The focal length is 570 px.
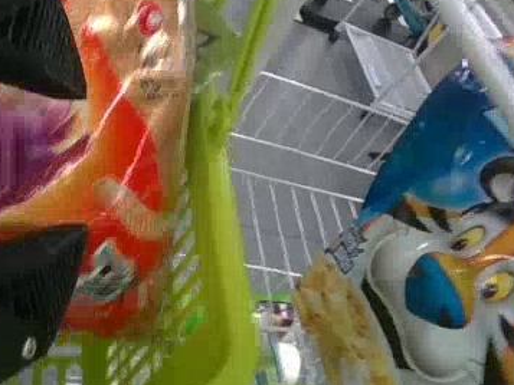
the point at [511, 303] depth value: 34 cm
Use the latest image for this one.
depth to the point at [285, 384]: 67 cm
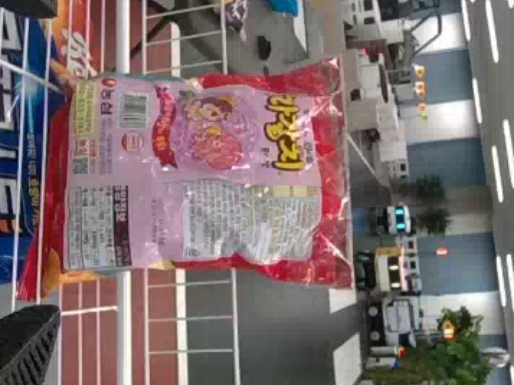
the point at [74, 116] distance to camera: 38 cm
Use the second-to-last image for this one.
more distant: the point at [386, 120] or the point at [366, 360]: the point at [386, 120]
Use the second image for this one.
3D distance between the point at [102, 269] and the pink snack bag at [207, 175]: 9 cm
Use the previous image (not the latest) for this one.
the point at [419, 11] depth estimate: 278 cm
